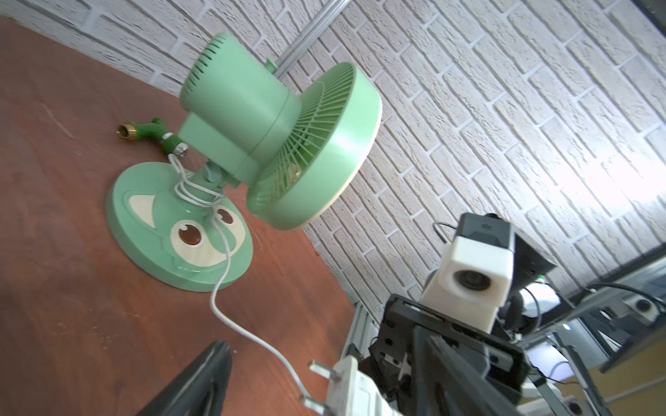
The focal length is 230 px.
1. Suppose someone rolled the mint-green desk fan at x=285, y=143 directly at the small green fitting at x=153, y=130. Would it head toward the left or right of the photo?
Left
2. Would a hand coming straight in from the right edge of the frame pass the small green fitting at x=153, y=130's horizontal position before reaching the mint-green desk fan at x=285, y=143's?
No
